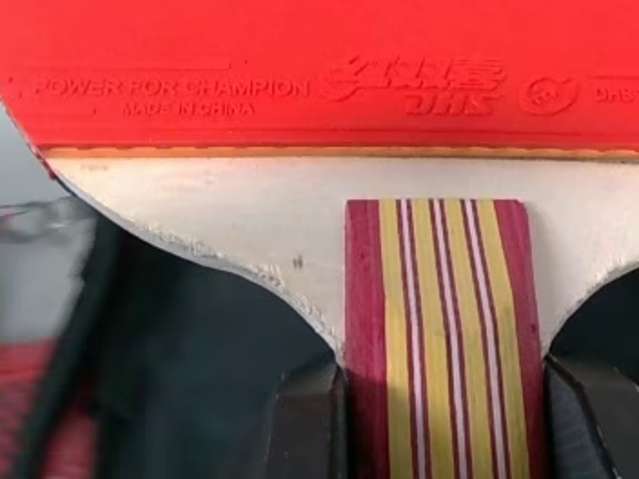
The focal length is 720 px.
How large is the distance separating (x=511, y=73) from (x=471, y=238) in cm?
3.2

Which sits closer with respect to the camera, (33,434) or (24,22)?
(24,22)

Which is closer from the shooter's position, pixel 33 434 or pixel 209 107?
pixel 209 107

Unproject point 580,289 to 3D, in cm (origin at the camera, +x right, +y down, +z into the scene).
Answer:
(3.6, 0.7, 9.7)

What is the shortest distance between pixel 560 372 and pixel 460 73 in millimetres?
52

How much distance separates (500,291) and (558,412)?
0.057ft

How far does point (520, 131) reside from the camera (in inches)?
4.27

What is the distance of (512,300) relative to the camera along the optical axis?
8.7 centimetres

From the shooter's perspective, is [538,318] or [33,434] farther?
[33,434]

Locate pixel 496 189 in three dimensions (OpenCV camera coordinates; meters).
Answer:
(0.026, -0.007, 0.104)

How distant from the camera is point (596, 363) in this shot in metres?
0.09

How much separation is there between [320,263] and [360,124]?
2.4 cm

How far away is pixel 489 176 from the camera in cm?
10.5

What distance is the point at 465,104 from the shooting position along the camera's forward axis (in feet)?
0.36

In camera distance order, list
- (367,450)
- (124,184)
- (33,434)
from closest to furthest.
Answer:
1. (367,450)
2. (124,184)
3. (33,434)

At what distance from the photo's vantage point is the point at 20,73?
0.367 ft

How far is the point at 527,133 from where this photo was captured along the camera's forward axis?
0.356 feet

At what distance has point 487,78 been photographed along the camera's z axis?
0.11 m

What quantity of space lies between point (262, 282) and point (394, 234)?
0.02m

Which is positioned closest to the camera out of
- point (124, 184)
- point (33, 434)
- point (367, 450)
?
point (367, 450)

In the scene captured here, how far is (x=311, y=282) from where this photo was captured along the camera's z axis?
99 mm

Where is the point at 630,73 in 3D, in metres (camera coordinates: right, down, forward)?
(0.049, -0.026, 0.111)

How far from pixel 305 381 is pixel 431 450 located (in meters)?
0.02
